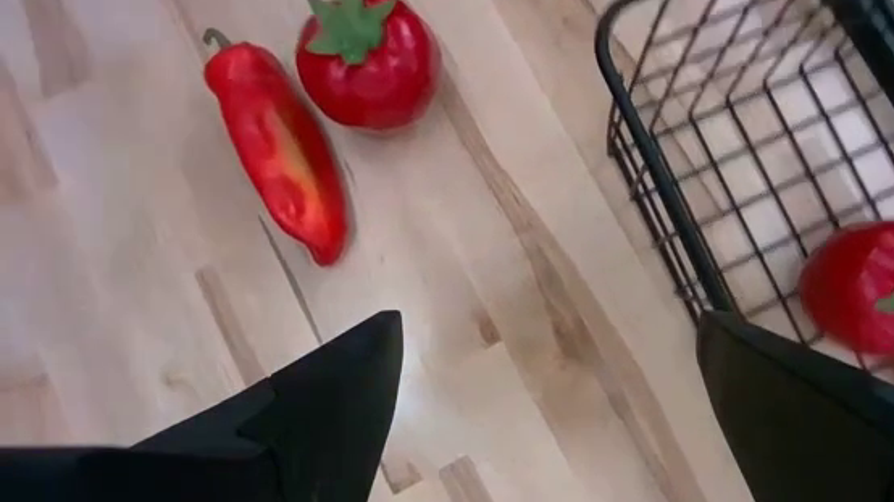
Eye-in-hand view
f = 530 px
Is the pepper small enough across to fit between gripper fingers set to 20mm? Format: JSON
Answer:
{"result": false}
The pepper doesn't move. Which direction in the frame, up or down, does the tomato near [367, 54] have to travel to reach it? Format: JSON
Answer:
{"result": "down"}
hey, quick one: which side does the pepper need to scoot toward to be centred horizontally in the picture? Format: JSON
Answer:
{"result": "right"}
